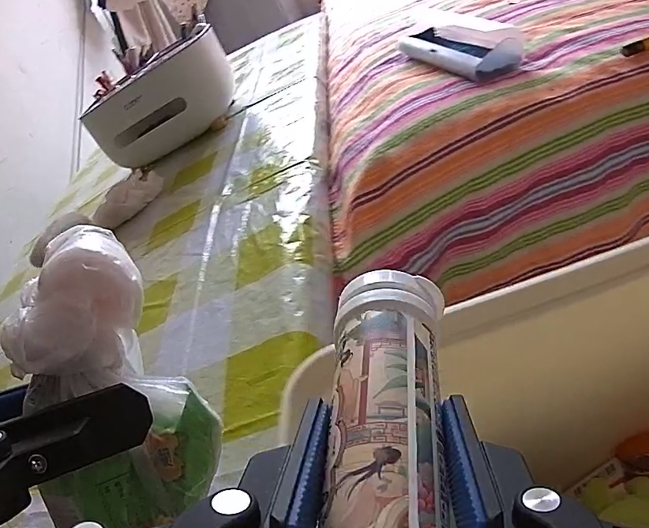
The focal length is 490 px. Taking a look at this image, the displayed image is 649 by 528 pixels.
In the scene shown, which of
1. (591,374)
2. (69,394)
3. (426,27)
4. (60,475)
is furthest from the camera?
(426,27)

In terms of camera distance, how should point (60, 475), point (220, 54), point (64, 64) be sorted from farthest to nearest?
point (64, 64) > point (220, 54) > point (60, 475)

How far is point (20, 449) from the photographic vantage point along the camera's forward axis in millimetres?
97

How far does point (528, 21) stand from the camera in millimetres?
418

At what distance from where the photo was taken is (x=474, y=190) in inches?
13.11

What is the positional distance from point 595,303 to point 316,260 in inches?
6.84

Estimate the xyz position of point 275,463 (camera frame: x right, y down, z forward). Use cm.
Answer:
(-1.1, 4.2, 9.6)

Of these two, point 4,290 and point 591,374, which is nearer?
point 591,374

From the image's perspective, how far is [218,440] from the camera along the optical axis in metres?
0.15

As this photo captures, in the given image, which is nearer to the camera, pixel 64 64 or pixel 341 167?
pixel 341 167

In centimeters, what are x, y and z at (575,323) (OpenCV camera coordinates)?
(11.0, 2.6, 19.1)

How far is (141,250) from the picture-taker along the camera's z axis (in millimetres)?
433

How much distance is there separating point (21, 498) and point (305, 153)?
0.37 metres

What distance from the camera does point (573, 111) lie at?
0.997ft

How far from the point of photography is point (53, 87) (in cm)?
122.1

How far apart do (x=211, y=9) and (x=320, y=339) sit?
2.17 metres

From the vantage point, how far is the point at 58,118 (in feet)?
4.00

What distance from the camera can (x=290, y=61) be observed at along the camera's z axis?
0.72 m

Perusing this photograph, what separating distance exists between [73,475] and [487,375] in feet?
0.57

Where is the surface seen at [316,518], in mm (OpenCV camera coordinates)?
(-3, 52, 89)

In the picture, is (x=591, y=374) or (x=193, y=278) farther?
(x=193, y=278)

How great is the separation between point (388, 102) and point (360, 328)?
0.33 meters
